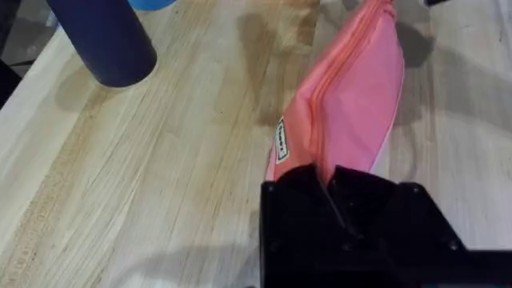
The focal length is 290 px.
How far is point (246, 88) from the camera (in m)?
0.32
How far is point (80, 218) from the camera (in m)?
0.26
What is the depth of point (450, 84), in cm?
31.8
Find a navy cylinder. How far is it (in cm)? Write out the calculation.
Position in the image: (100, 23)
Edge pixels: (77, 50), (135, 15)
Apparent size = √((135 − 77)² + (50 − 15)²) = 68 px
Actual size ≈ 6.7 cm
Distance = focal length × actual size / apparent size = 290 × 6.7 / 68 = 28.6 cm
